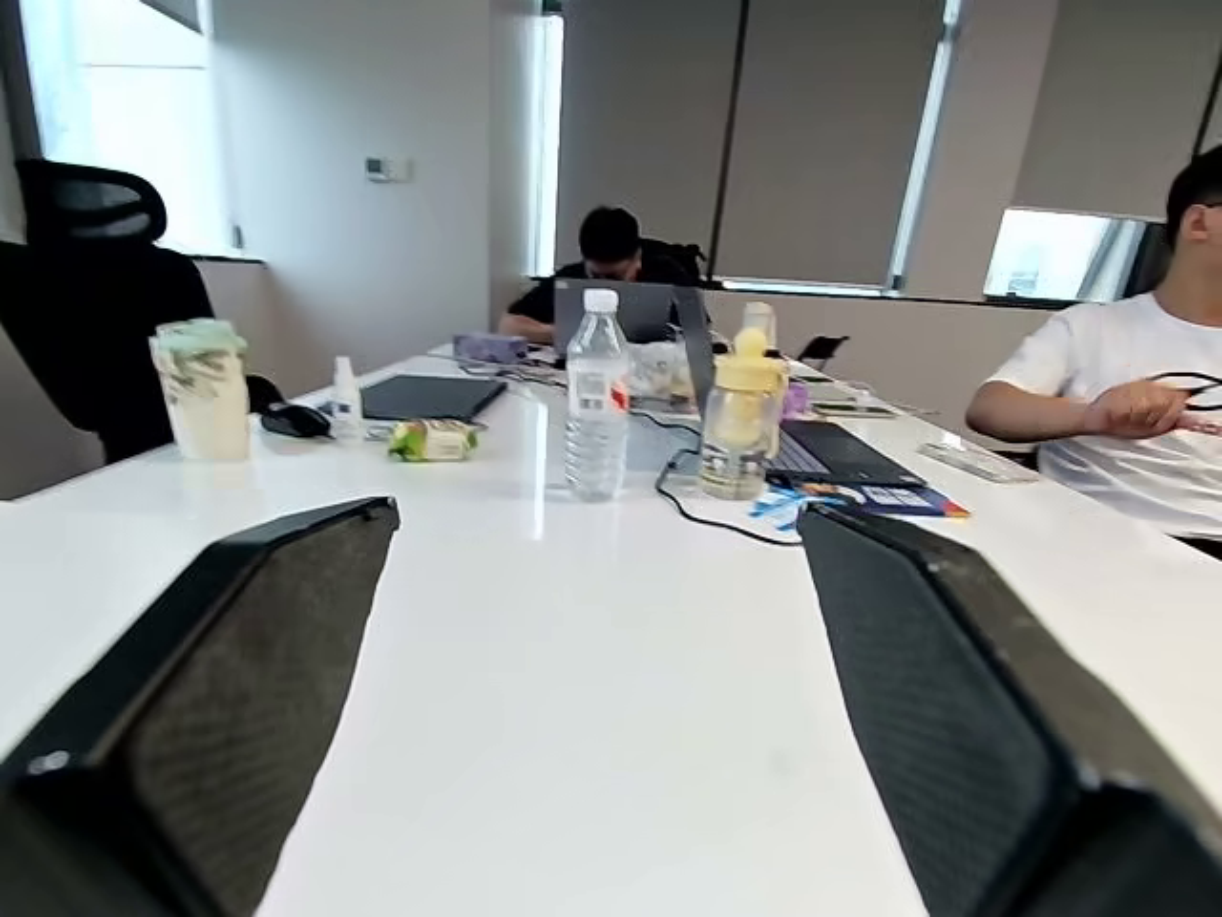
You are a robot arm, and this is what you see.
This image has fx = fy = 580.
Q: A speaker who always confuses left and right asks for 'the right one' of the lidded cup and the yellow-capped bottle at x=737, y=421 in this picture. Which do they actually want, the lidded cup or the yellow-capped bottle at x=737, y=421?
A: the lidded cup
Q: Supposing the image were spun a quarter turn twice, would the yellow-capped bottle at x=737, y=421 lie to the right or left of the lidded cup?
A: left
